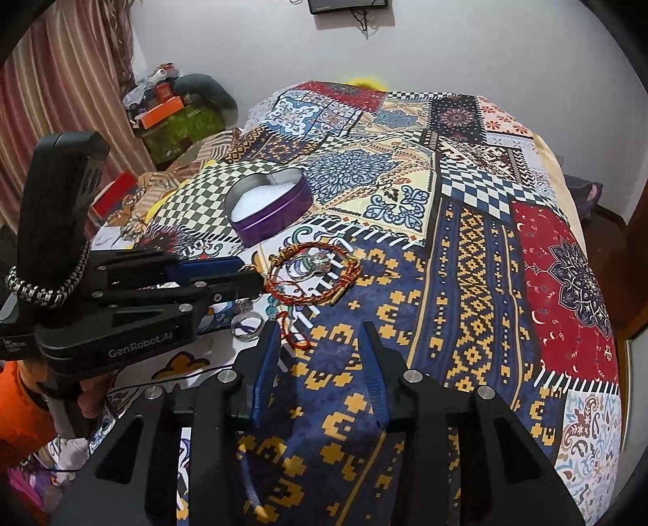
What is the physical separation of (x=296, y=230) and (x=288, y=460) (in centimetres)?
16.7

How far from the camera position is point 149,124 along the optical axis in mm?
1089

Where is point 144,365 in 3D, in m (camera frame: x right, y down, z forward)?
(-0.116, 0.066, 0.131)

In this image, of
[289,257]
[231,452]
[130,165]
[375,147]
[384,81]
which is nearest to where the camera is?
[231,452]

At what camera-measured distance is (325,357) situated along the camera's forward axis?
0.409 ft

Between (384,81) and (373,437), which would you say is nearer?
(373,437)

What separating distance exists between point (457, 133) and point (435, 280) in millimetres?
504

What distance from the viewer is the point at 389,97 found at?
0.614 meters

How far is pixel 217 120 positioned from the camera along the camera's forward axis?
146.7 cm

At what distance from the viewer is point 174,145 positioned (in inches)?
50.77

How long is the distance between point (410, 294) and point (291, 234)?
4.15 inches

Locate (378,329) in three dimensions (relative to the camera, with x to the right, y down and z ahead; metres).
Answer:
(0.035, 0.034, 0.132)

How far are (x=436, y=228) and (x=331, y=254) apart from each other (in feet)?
0.316

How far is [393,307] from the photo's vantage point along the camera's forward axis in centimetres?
14.1

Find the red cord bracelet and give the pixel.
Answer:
(314, 271)

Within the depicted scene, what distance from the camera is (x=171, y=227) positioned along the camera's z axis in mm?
336

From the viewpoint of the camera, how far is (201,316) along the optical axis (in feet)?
0.388
